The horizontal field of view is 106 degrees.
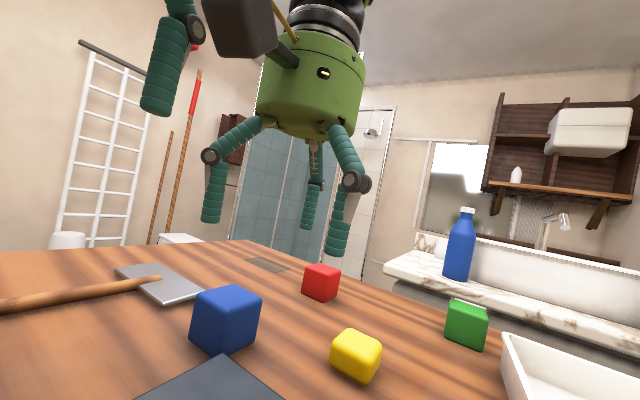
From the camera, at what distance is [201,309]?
23.5 centimetres

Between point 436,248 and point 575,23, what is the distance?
78.03 inches

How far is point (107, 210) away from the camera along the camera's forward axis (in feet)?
6.660

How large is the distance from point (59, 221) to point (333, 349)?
2.340m

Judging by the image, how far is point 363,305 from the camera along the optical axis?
16.57 inches

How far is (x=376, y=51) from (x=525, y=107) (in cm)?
147.5

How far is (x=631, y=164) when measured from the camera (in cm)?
173.7

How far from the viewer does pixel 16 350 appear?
19.3 cm

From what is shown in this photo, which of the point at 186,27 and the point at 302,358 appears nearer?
the point at 186,27

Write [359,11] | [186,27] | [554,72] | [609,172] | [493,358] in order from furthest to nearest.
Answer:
[554,72]
[609,172]
[493,358]
[359,11]
[186,27]

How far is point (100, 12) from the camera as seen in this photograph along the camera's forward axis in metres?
1.798

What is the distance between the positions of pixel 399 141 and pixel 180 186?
2.450 meters

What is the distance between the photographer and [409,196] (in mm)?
2703

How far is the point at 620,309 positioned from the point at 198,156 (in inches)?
117.17

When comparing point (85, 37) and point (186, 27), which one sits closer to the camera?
point (186, 27)

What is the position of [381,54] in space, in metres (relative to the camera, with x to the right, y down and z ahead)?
(0.612, -1.448, 2.413)

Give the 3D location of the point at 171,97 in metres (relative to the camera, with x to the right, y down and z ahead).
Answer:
(-0.077, -0.053, 0.126)

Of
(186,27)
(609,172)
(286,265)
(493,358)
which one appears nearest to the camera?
(186,27)

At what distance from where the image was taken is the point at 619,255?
170.6 centimetres

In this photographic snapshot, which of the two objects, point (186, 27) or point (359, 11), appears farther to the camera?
point (359, 11)

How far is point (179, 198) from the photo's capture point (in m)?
2.524

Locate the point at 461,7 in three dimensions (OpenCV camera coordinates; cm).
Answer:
(100.8, -137.1, 172.8)

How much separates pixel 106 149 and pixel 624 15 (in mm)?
3782
